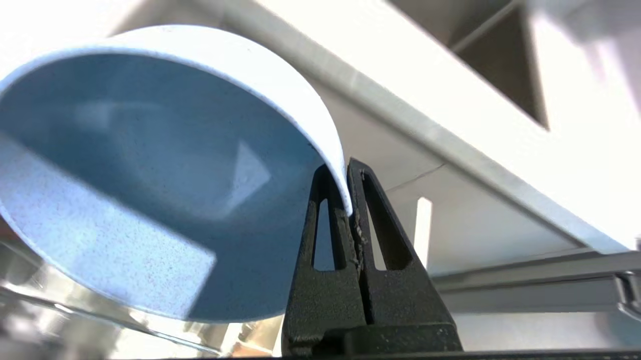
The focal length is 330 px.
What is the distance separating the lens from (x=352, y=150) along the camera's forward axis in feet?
1.475

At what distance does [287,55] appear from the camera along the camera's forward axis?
0.330 meters

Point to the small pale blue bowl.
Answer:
(150, 175)

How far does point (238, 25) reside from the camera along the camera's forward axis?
0.317 m
